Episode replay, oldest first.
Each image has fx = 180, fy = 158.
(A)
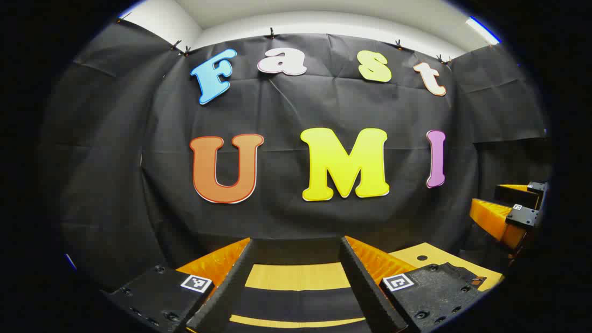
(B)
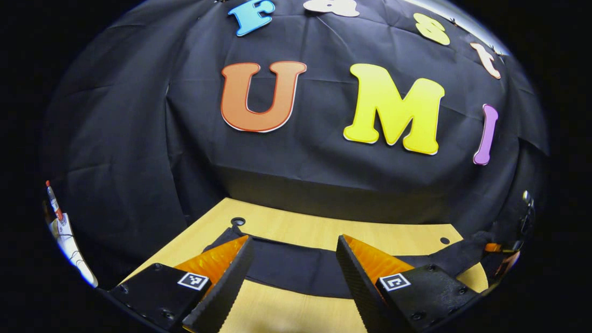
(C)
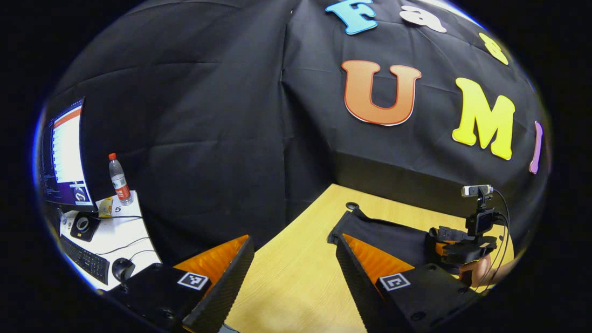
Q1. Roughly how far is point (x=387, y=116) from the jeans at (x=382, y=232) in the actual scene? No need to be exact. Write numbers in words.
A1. Four hundred seventy-two millimetres.

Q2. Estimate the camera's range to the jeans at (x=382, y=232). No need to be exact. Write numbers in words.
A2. Four hundred sixty millimetres.

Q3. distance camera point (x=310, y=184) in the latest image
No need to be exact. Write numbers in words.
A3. Eight hundred seventy millimetres.

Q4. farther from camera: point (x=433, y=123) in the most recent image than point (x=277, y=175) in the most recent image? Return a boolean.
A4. False

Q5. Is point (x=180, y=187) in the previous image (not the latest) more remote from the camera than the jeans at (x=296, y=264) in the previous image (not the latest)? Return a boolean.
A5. True

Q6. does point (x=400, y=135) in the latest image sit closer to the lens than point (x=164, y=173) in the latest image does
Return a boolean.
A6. False

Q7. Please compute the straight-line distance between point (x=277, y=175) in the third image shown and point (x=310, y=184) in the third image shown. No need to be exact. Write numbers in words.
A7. One hundred eighty-one millimetres.

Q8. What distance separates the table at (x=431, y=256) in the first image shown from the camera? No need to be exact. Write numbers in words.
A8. Four hundred ninety-five millimetres.

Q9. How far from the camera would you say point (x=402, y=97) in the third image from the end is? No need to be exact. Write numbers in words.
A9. Six hundred nine millimetres.

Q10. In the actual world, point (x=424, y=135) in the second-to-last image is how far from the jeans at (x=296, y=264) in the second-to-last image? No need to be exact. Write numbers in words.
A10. Six hundred eight millimetres.

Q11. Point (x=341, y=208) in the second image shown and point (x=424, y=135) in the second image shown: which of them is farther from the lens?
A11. Point (x=341, y=208) in the second image shown.

